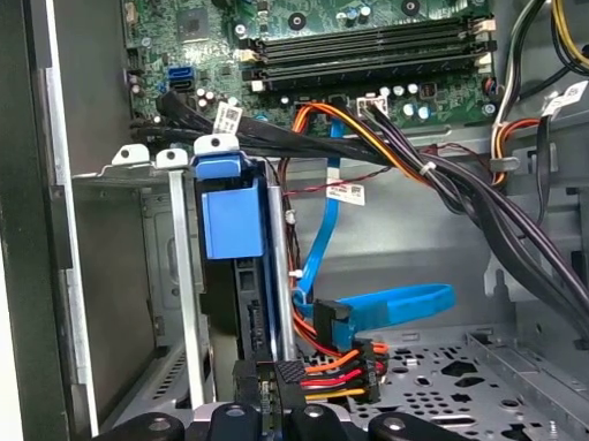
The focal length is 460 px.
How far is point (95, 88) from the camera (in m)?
0.251
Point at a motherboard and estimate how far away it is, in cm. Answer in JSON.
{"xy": [266, 20], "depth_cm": 31.1}
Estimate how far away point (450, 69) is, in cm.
29.9
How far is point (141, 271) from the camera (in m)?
0.317
